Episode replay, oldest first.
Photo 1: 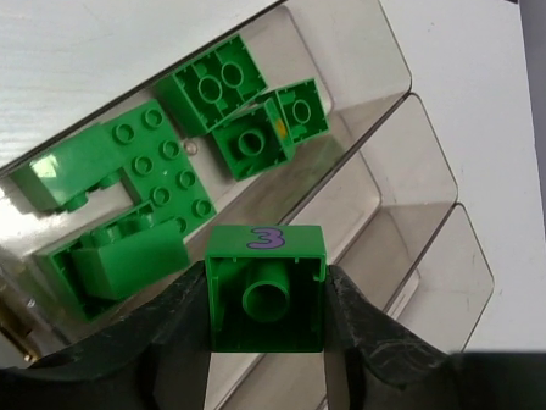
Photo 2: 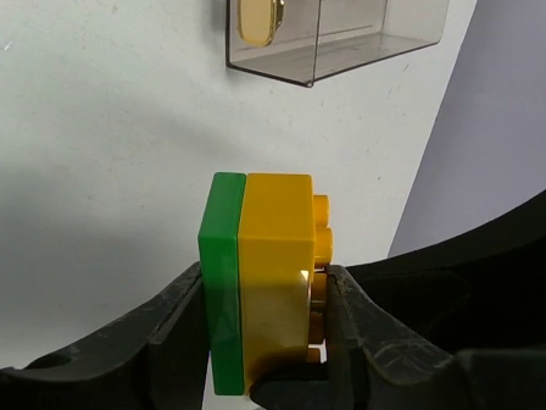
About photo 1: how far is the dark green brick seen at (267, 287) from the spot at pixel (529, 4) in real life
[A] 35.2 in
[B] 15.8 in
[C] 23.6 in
[C] 23.6 in

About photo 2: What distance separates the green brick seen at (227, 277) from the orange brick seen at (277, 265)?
0.5 in

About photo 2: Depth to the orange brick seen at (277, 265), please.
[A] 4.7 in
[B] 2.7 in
[A] 4.7 in

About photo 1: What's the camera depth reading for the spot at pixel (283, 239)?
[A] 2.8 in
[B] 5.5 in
[B] 5.5 in

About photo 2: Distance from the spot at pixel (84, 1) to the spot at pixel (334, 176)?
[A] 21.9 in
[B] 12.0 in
[B] 12.0 in

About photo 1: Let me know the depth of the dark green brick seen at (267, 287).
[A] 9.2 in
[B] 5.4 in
[B] 5.4 in

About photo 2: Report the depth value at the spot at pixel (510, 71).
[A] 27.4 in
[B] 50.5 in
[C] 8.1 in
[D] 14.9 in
[A] 27.4 in

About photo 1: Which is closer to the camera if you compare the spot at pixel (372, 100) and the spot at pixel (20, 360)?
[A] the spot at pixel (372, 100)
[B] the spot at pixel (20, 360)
[B] the spot at pixel (20, 360)

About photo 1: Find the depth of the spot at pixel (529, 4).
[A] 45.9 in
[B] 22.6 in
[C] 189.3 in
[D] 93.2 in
[B] 22.6 in

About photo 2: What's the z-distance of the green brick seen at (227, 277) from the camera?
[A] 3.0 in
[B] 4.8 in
[B] 4.8 in

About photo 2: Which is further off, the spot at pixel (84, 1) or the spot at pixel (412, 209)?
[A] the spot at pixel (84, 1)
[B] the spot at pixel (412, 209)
[B] the spot at pixel (412, 209)

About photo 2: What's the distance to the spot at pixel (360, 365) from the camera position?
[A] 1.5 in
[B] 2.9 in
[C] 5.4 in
[B] 2.9 in

